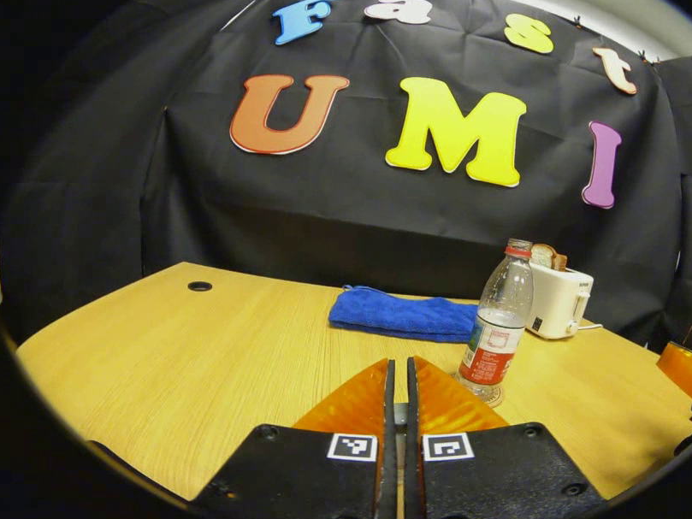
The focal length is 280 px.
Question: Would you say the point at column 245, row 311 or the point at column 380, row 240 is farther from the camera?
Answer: the point at column 380, row 240

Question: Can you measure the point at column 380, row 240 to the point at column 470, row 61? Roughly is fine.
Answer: about 0.65 m

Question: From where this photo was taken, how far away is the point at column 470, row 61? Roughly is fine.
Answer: about 0.52 m

